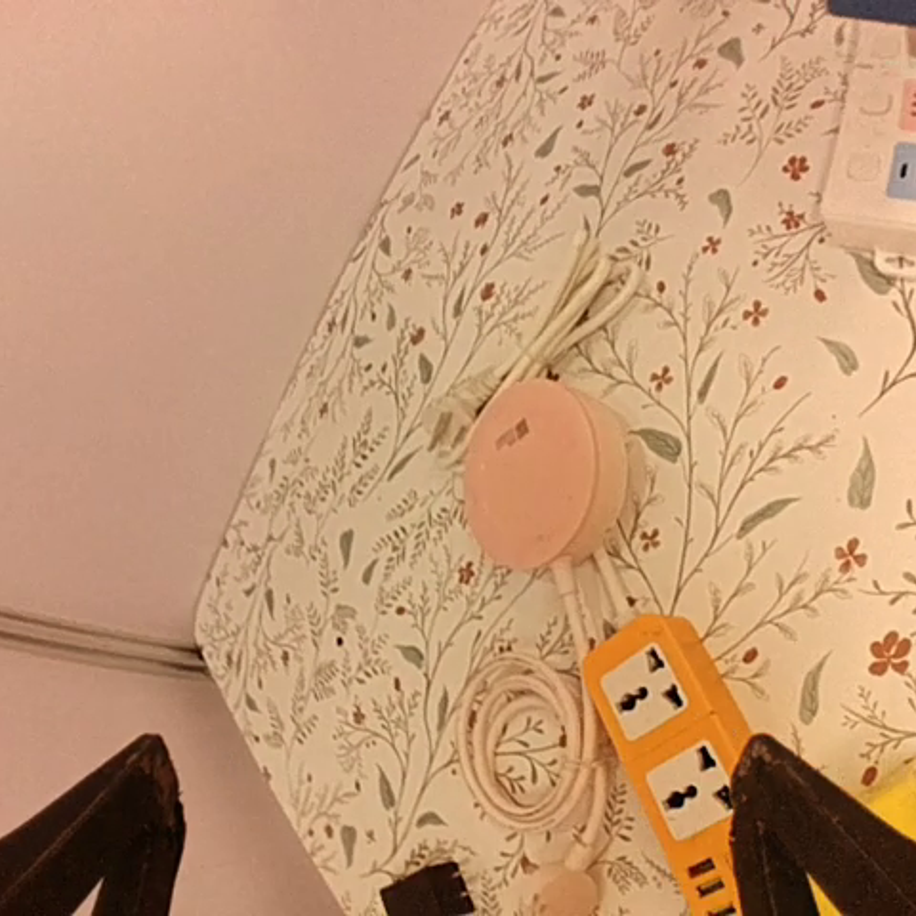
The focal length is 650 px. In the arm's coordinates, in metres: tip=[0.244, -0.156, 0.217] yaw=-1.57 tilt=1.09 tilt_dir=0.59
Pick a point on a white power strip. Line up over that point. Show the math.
White power strip: at (905, 195)
Where the gripper would land: (822, 709)
Error right in the picture ≈ 0.093 m
Error up in the picture ≈ 0.205 m
Picture right, in the arm's axes = (cos(yaw), sin(yaw)) = (cos(-1.57), sin(-1.57)) = (0.001, -1.000)
Picture up, in the arm's axes = (-sin(yaw), cos(yaw)) = (1.000, 0.001)
Move = error right × picture right + error up × picture up = 0.093 × (0.001, -1.000) + 0.205 × (1.000, 0.001) = (0.205, -0.093) m
New position = tip + move = (0.244, -0.156) + (0.205, -0.093) = (0.449, -0.249) m
Length of the move = √(0.205² + (-0.093)²) = 0.225 m
Lined up to begin with (within 0.02 m)? 0.225 ≥ 0.02, so no
